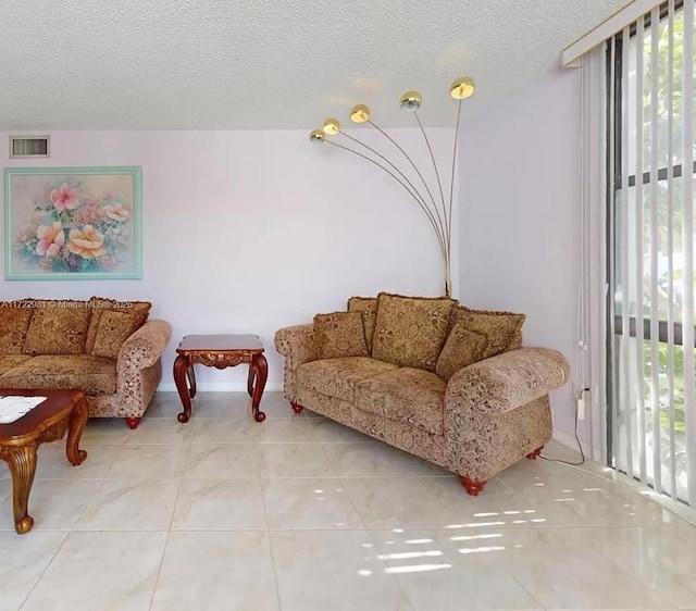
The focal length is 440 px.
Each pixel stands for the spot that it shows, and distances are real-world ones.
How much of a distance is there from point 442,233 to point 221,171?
2.06 metres

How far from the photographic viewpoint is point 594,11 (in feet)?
7.04

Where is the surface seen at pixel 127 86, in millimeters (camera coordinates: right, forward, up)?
(-1457, 2920, 1450)

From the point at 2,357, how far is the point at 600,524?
3.89m

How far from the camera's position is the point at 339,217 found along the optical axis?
400 centimetres

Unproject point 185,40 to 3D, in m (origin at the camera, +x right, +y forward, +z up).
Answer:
(-0.87, 2.35, 1.41)

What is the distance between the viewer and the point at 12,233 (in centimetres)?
381

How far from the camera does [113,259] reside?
3.86 m

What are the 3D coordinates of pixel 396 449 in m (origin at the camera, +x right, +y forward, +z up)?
(0.30, 2.70, -0.88)

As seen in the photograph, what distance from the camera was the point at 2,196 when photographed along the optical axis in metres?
3.83

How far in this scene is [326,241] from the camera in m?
4.00

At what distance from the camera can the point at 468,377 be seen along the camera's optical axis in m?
2.06

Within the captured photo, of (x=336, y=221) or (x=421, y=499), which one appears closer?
(x=421, y=499)

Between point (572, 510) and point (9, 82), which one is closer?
point (572, 510)

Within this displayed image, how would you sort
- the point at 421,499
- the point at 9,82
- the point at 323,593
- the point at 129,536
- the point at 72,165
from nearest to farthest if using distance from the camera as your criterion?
the point at 323,593 → the point at 129,536 → the point at 421,499 → the point at 9,82 → the point at 72,165

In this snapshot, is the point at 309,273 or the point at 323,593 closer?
the point at 323,593

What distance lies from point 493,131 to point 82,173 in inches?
136

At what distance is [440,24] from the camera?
222 centimetres

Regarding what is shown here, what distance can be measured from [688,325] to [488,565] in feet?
4.39

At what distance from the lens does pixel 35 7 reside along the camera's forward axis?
2057 mm

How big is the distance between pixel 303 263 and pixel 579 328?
7.56 ft

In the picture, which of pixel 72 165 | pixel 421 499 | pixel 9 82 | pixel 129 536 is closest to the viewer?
pixel 129 536

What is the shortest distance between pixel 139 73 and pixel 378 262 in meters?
2.29
